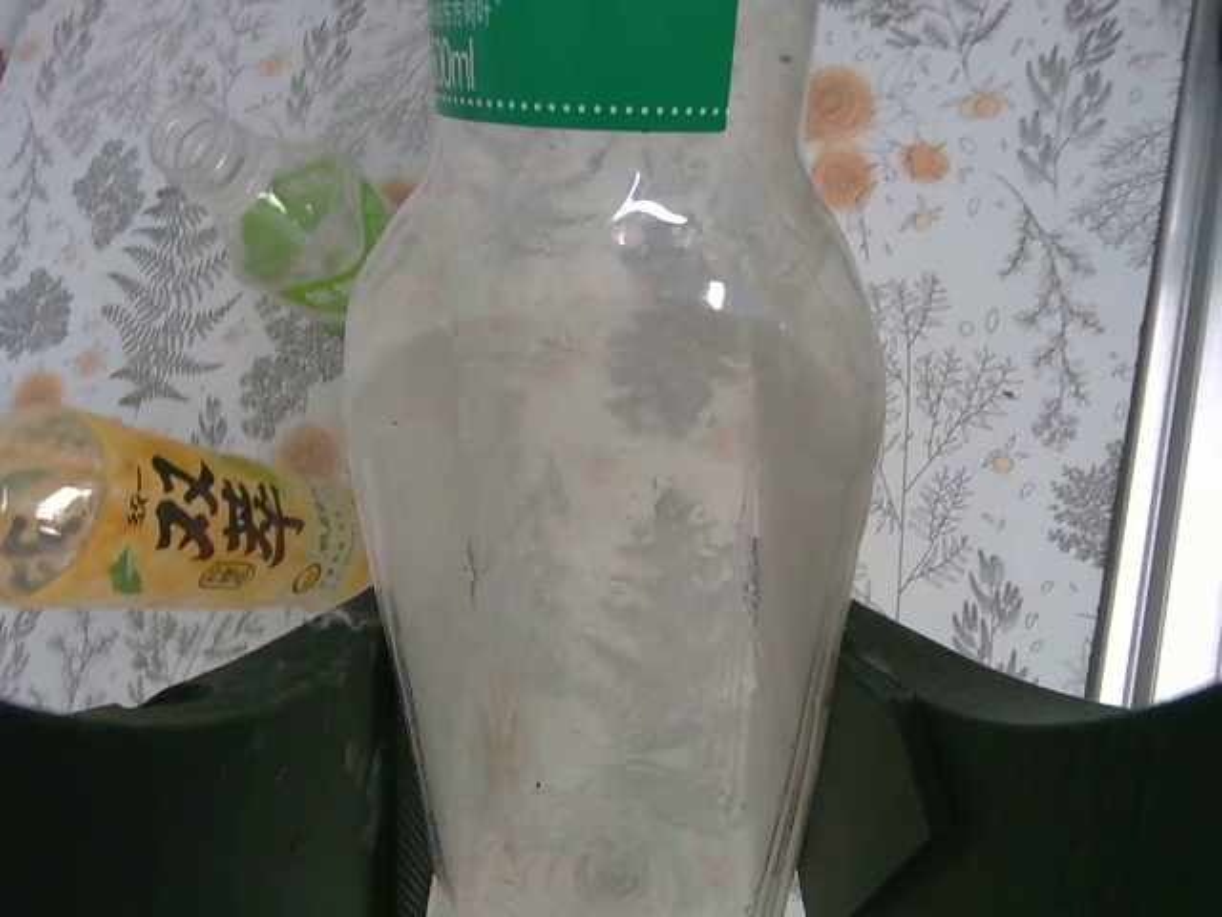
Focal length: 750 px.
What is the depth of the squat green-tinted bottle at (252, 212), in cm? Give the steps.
Actual size ≈ 5.1 cm
Opposite edges: (229, 262), (287, 141)
Apparent size = sqrt((287 - 229)^2 + (262 - 141)^2) = 134 px
Distance from the camera = focal length * actual size / apparent size = 750 * 5.1 / 134 = 28.5 cm
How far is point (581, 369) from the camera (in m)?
0.070
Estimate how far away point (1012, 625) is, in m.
0.307
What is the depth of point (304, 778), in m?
0.070
